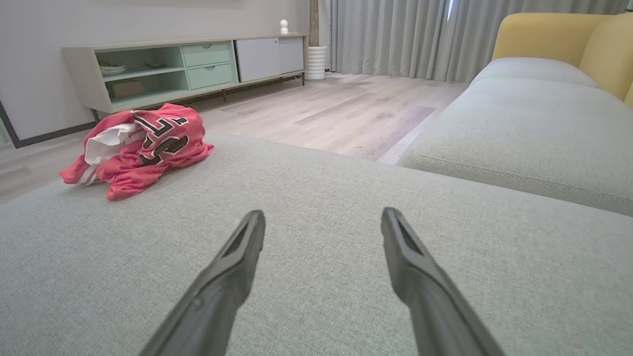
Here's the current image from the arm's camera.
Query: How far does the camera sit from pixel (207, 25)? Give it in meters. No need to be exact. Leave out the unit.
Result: 2.43
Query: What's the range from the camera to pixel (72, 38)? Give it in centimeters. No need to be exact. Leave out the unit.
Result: 173
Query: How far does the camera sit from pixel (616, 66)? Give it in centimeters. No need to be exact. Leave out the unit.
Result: 125
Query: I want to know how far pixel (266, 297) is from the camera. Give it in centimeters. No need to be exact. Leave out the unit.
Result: 22
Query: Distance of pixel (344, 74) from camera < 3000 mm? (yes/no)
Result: no
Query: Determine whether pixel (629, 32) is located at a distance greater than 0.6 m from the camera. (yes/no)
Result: yes
